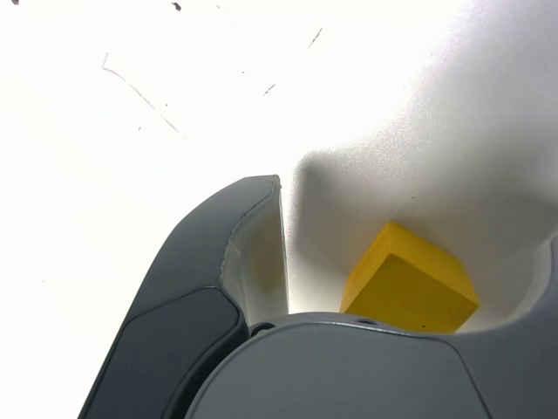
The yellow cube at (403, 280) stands 0.040 m high.
